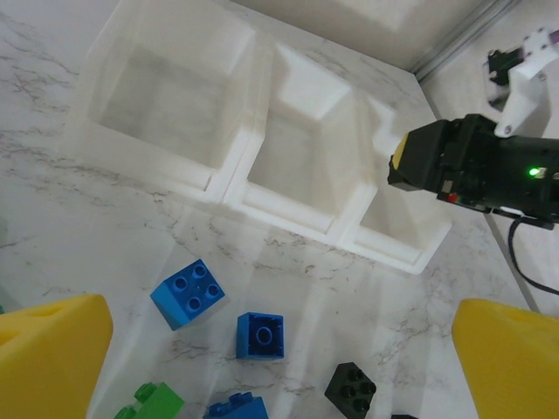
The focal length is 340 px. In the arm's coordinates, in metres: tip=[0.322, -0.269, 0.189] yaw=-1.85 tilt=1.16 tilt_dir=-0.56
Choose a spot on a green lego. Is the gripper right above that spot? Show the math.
Green lego: pixel (150, 403)
Spot straight below the gripper: (138, 374)
Offset right in the image ≈ 0.004 m
Offset up in the image ≈ -0.018 m
Image right, in the arm's axes = (cos(yaw), sin(yaw)) = (cos(-1.85), sin(-1.85)) = (-0.276, -0.961)
Image up, in the arm's axes = (-sin(yaw), cos(yaw)) = (0.961, -0.276)
Move = offset right · image right + offset up · image up = 0.004 · (-0.276, -0.961) + (-0.018) · (0.961, -0.276) = (-0.018, 0.001) m
Target = tip + move = (0.322, -0.269) + (-0.018, 0.001) = (0.304, -0.268) m
Length of the move = √((-0.018)² + 0.001²) = 0.018 m
Lined up (within 0.02 m)? 0.018 < 0.02, so yes
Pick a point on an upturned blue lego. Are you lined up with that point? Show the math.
Upturned blue lego: pixel (260, 336)
Spot straight below the gripper: (138, 374)
Offset right in the image ≈ 0.080 m
Offset up in the image ≈ 0.031 m
Image right, in the arm's axes = (cos(yaw), sin(yaw)) = (cos(-1.85), sin(-1.85)) = (-0.276, -0.961)
Image up, in the arm's axes = (-sin(yaw), cos(yaw)) = (0.961, -0.276)
Move = offset right · image right + offset up · image up = 0.080 · (-0.276, -0.961) + 0.031 · (0.961, -0.276) = (0.008, -0.085) m
Target = tip + move = (0.322, -0.269) + (0.008, -0.085) = (0.330, -0.354) m
Length of the move = √(0.008² + (-0.085)²) = 0.085 m
Lined up (within 0.02 m)? 0.085 ≥ 0.02, so no
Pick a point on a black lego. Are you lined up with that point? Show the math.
Black lego: pixel (351, 389)
Spot straight below the gripper: (138, 374)
Offset right in the image ≈ 0.166 m
Offset up in the image ≈ -0.001 m
Image right, in the arm's axes = (cos(yaw), sin(yaw)) = (cos(-1.85), sin(-1.85)) = (-0.276, -0.961)
Image up, in the arm's axes = (-sin(yaw), cos(yaw)) = (0.961, -0.276)
Move = offset right · image right + offset up · image up = 0.166 · (-0.276, -0.961) + (-0.001) · (0.961, -0.276) = (-0.047, -0.159) m
Target = tip + move = (0.322, -0.269) + (-0.047, -0.159) = (0.275, -0.428) m
Length of the move = √((-0.047)² + (-0.159)²) = 0.166 m
Lined up (within 0.02 m)? 0.166 ≥ 0.02, so no
